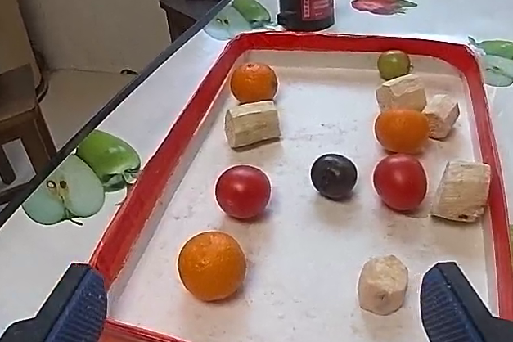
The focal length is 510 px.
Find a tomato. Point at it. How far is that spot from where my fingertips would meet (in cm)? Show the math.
Where the fingertips would meet: pixel (261, 267), depth: about 13.1 cm
Tomato: pixel (244, 187), depth: about 28.3 cm
Forward = object depth - fingertip depth = 28.3 - 13.1 = 15.2 cm
Right of the fingertips: about -1.0 cm
Down from the fingertips: about -0.6 cm
Total distance = sqrt(forward^2 + right^2 + down^2) = sqrt(15.2^2 + (-1.0)^2 + (-0.6)^2) = 15.2 cm
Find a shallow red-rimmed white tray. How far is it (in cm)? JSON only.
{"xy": [294, 328], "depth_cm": 23.1}
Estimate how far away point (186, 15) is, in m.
1.305
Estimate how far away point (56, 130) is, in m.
1.805
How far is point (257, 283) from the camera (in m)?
0.256
